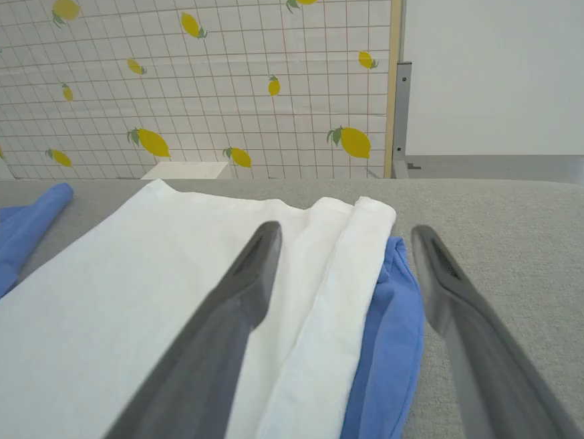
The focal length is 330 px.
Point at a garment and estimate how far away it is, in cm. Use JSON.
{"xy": [392, 342], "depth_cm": 19.5}
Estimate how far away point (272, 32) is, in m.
0.761
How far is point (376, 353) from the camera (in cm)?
18.9
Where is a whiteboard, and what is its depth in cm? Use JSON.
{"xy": [582, 59], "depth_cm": 87.6}
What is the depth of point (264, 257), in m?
0.090
